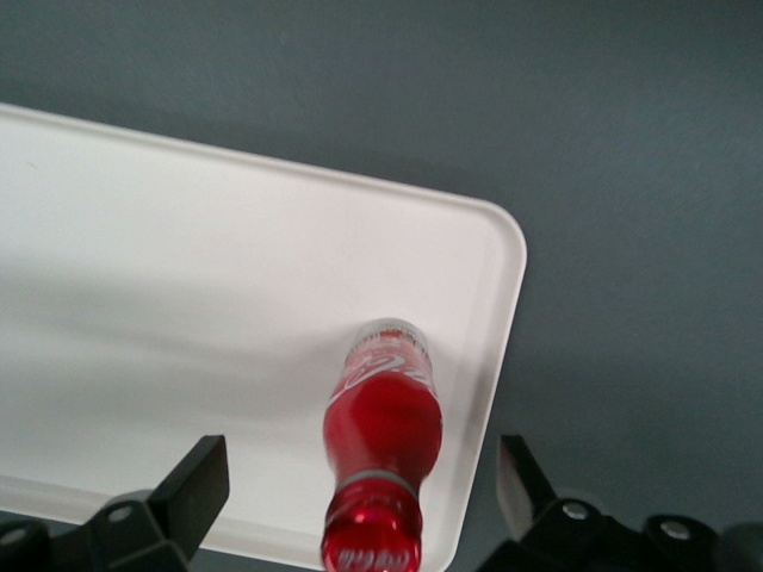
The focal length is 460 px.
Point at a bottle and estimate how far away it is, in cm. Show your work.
Location: (383, 422)
Edge pixels: (325, 444), (439, 445)
Size in the image = √((439 − 325)² + (445 − 444)²) = 114 px
Actual size ≈ 4.6 cm
Depth = focal length × actual size / size in the image = 460 × 4.6 / 114 = 18.6 cm
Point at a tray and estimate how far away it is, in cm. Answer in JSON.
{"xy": [188, 286], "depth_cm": 30.6}
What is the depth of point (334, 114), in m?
0.29
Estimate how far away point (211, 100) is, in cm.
29.1
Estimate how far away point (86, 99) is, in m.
0.29
